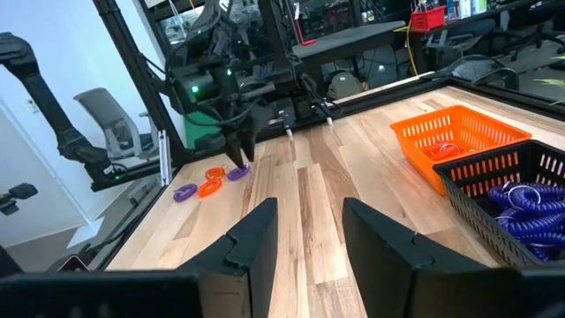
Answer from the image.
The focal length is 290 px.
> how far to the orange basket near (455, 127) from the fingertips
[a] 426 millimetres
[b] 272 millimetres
a
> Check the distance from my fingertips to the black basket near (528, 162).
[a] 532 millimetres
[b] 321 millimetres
b
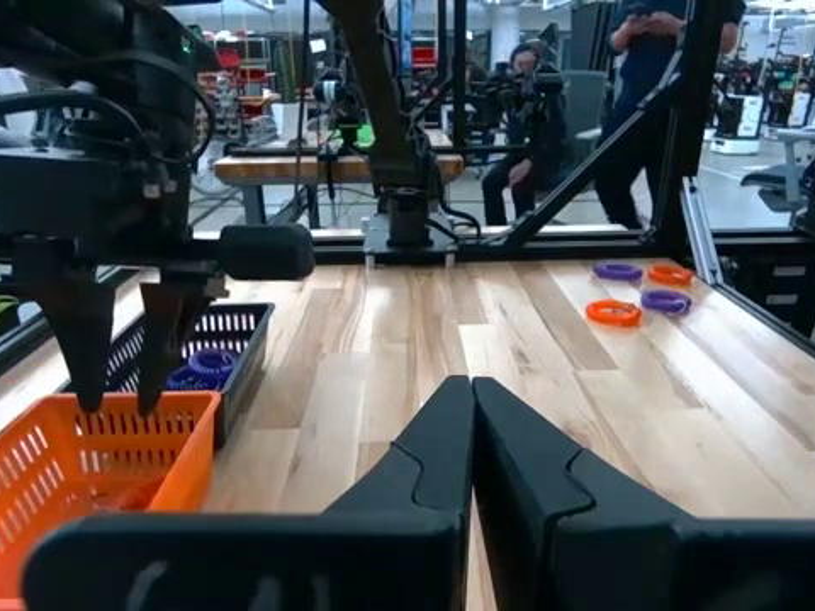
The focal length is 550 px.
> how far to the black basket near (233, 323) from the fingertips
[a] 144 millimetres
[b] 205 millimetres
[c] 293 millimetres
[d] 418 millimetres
d
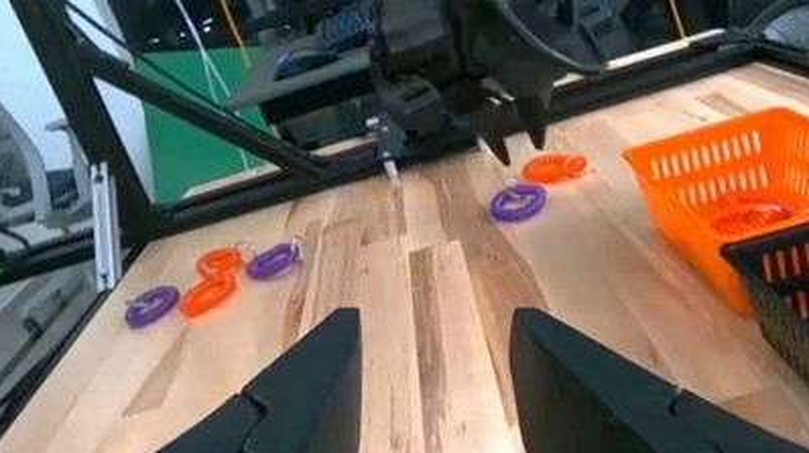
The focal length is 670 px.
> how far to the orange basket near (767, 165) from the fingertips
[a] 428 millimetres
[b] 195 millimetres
a
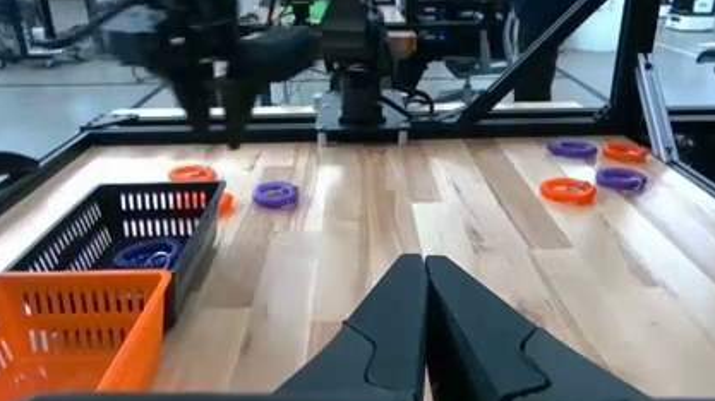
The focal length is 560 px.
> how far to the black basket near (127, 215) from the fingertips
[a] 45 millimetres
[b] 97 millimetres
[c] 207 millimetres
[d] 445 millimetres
d
